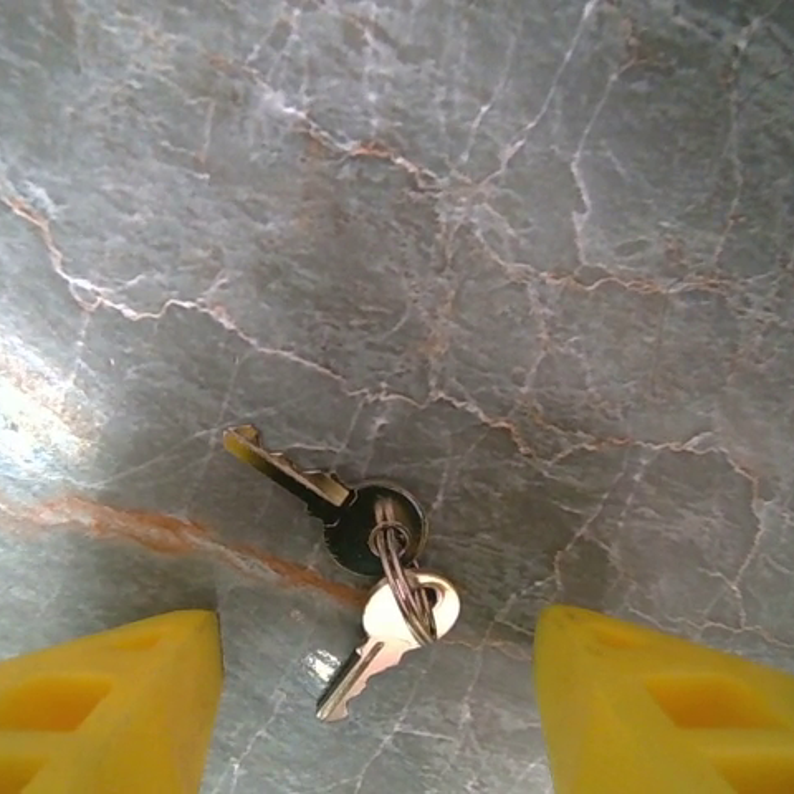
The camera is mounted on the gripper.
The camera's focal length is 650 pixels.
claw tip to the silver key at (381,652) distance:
0.1 inches.
